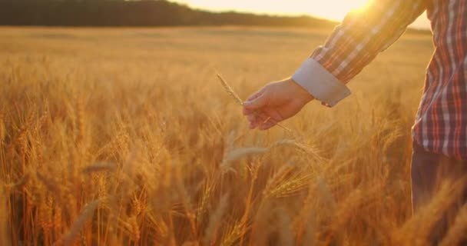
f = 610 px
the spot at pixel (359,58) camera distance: 4.1 feet
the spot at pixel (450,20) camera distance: 3.8 feet
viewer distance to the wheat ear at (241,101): 3.9 feet
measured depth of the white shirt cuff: 4.2 feet
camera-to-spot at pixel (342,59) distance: 4.1 feet
